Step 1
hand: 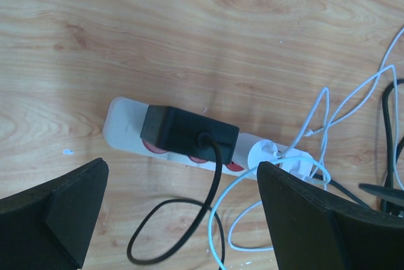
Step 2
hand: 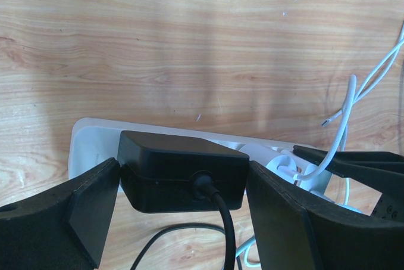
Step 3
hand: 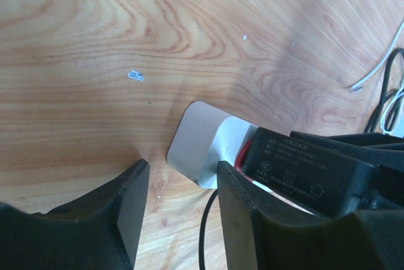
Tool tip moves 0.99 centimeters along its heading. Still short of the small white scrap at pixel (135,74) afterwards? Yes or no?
Yes.
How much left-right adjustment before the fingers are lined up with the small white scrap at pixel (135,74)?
2.3 centimeters left.
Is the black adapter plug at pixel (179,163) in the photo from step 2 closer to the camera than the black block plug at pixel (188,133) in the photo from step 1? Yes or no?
Yes.
